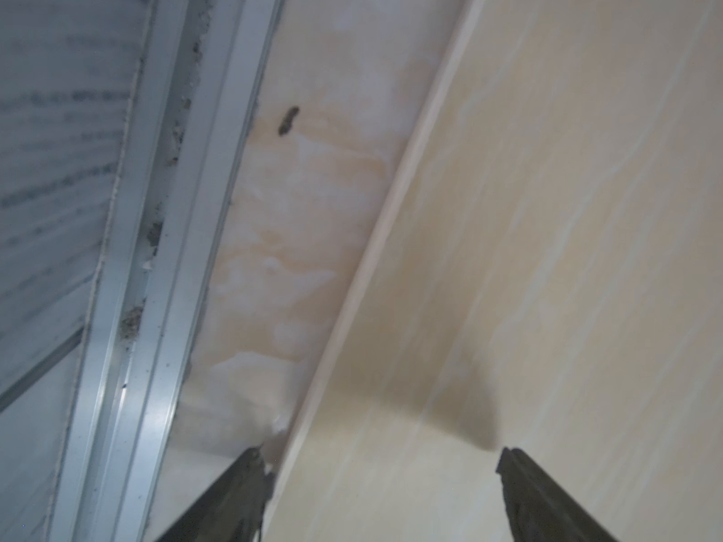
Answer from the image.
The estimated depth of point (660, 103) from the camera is 3.3in.
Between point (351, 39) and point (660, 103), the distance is 3.5in.
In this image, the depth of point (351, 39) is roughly 3.4in.
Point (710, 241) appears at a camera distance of 3.6in.
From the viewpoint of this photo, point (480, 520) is 4.3in away.
